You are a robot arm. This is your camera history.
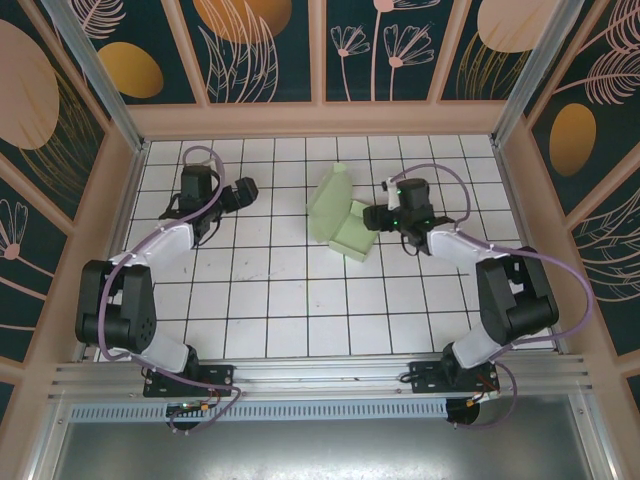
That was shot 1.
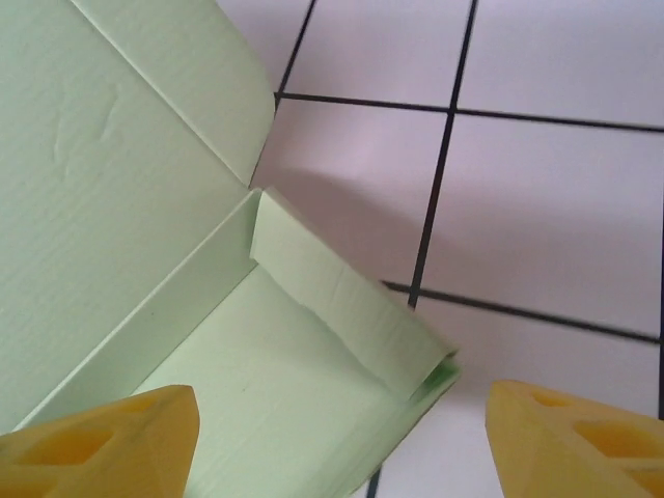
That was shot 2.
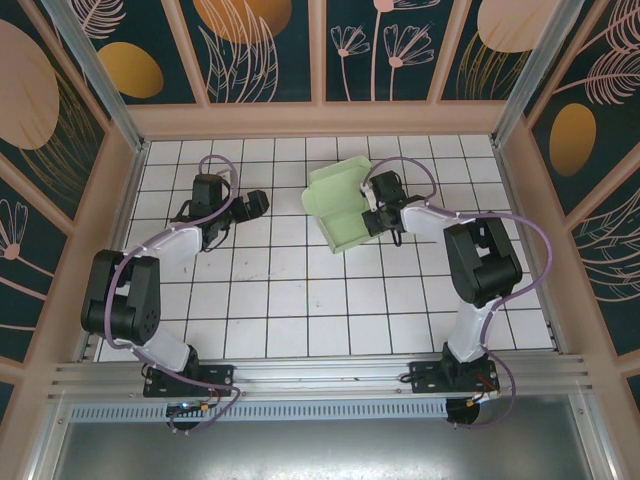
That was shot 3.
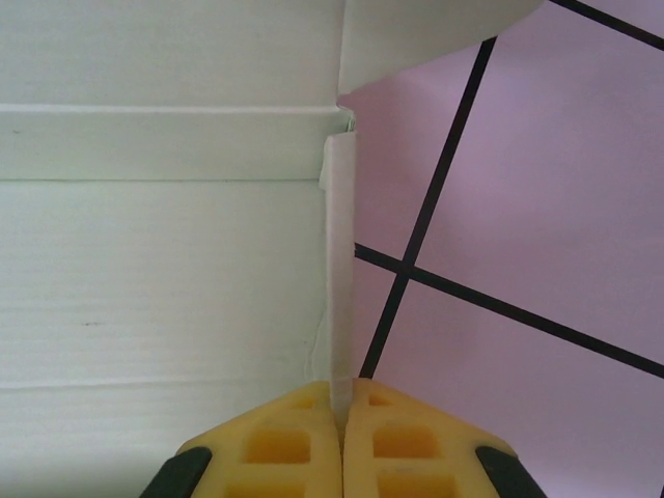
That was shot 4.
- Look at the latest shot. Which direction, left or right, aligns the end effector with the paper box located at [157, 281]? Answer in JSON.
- {"answer": "left"}
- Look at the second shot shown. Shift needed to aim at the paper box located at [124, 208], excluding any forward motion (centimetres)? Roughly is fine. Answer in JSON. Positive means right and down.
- {"right_cm": -8, "down_cm": -2}
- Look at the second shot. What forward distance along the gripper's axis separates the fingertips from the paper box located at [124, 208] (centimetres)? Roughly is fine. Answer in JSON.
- {"answer_cm": 7}
